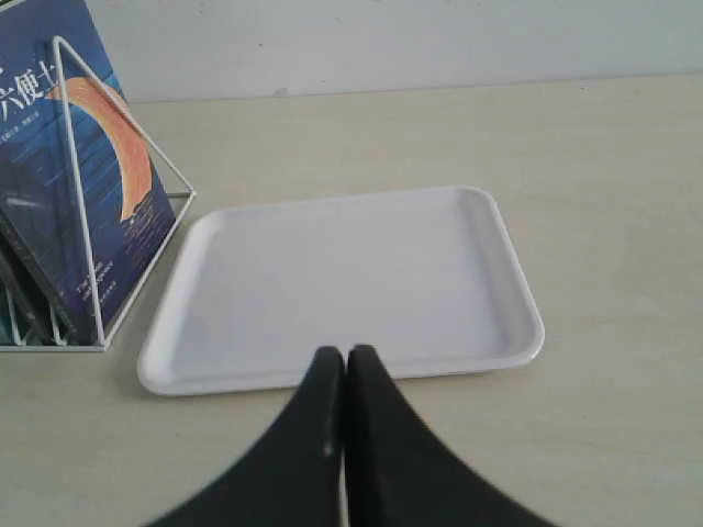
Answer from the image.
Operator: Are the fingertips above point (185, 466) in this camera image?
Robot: Yes.
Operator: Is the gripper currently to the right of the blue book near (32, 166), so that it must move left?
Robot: Yes.
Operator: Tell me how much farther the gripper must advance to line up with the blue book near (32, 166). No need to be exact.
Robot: 24 centimetres.
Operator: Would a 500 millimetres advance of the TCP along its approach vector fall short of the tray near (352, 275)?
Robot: No.
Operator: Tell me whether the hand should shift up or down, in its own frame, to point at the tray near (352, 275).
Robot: Down.
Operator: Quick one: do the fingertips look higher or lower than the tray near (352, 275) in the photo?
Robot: Lower.
